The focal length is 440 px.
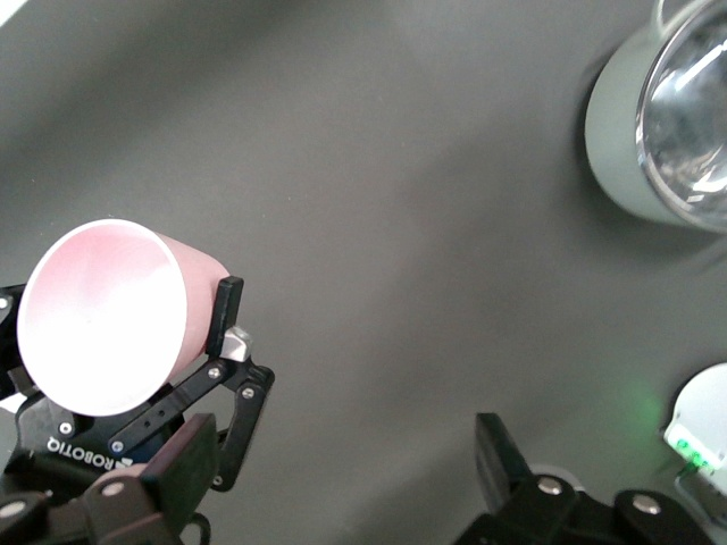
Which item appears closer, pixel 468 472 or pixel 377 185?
pixel 377 185

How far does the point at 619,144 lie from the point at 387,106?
26.8cm

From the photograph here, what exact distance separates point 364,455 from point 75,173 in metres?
0.575

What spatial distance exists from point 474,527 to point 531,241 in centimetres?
55.4

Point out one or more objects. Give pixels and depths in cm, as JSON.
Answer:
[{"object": "pink cup", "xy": [107, 317], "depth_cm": 21.4}]

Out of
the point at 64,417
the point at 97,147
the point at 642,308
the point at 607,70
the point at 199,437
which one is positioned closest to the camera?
the point at 199,437

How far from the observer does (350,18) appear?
52.6cm

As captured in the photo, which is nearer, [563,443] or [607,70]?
[607,70]

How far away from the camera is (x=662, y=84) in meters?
0.517

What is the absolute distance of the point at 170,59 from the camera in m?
0.541

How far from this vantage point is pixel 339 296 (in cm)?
61.8

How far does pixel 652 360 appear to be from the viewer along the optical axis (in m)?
0.637

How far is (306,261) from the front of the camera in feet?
1.986

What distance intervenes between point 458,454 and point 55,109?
0.741 meters

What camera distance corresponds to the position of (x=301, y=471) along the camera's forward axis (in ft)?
2.268

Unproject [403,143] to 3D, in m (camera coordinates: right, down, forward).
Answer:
(0.047, -0.167, 0.563)

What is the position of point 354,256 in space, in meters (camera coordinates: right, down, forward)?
(-0.016, -0.025, 0.602)

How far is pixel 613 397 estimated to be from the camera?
65.3 cm
